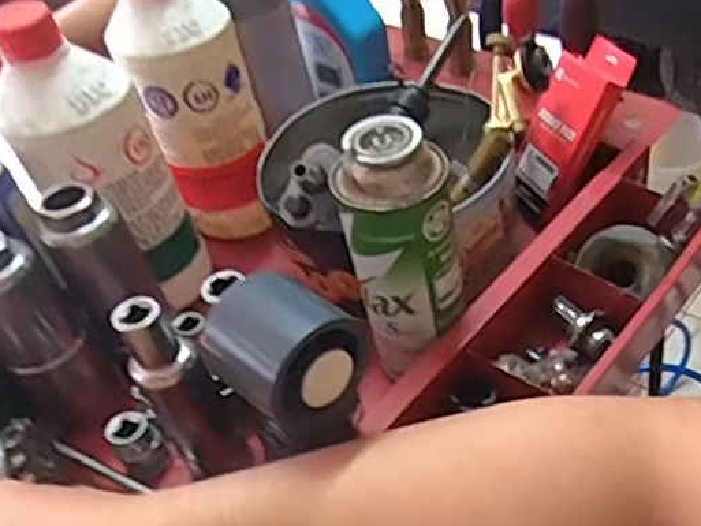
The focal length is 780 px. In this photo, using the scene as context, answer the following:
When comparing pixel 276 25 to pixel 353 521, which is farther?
pixel 276 25

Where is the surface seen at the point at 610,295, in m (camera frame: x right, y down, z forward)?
(0.178, 0.022, 0.512)

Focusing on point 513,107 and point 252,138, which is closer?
point 513,107

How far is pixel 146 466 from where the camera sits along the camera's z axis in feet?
1.703

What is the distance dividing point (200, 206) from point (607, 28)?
1.097m

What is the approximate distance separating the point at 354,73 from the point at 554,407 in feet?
1.405

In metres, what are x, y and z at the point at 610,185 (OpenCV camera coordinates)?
(0.199, -0.059, 0.579)

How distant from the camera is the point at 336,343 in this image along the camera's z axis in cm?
37.0

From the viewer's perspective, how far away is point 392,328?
497 millimetres

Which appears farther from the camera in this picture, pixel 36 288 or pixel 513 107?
pixel 513 107

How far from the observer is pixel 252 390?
0.371 meters

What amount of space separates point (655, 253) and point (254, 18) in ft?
1.174

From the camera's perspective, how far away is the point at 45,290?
0.520 m

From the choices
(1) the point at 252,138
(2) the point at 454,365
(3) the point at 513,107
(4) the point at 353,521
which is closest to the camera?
(4) the point at 353,521

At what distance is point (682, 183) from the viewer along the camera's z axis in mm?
542

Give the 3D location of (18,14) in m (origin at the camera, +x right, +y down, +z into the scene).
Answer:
(-0.193, -0.146, 0.531)

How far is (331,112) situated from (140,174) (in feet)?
0.538

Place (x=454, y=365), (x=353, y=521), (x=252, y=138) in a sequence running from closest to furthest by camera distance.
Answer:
1. (x=353, y=521)
2. (x=454, y=365)
3. (x=252, y=138)

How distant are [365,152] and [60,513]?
23.2 centimetres

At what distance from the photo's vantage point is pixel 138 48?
58.9 centimetres

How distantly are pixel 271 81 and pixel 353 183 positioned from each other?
0.273m

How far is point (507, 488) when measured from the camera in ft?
1.119

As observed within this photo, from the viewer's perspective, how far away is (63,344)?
0.541 metres
